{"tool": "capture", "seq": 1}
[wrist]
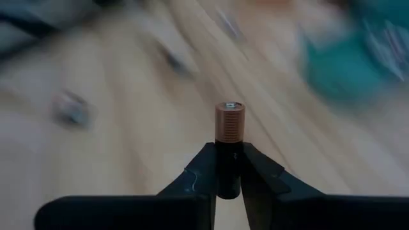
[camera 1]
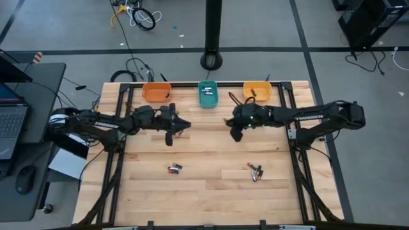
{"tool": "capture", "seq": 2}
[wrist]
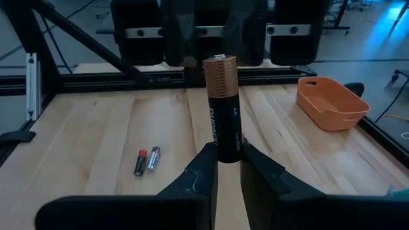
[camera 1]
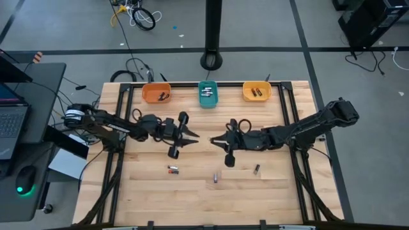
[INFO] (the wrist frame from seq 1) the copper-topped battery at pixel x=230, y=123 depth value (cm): 9.5
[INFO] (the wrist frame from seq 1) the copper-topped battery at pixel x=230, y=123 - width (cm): 1.4
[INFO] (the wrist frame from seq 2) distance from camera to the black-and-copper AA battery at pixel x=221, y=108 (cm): 9.2
